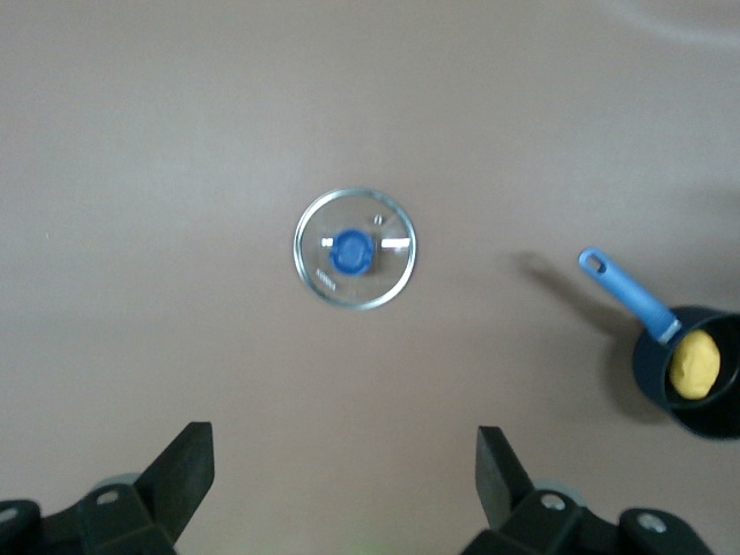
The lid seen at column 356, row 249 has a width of 17 centimeters.
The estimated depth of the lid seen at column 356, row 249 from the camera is 59 centimeters.
